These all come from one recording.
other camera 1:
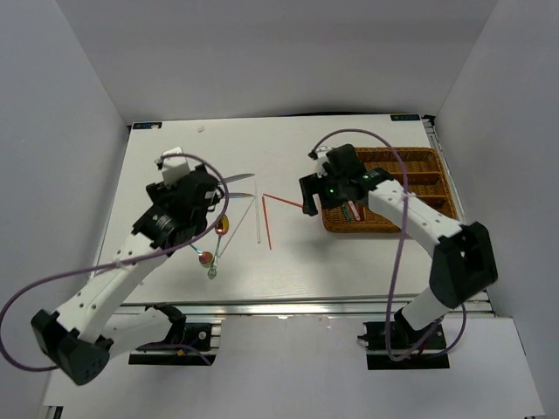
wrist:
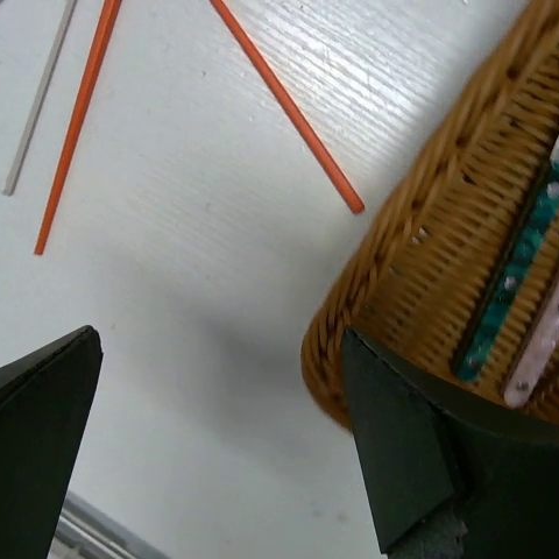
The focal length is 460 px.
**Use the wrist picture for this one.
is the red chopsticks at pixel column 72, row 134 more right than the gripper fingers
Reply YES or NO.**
NO

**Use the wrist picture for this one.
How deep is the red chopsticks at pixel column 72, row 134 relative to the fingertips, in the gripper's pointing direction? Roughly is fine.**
15 centimeters

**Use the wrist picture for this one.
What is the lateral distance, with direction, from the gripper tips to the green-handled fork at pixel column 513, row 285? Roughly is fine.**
right by 14 centimeters

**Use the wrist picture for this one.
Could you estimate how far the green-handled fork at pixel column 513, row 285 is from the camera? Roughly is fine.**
22 centimeters

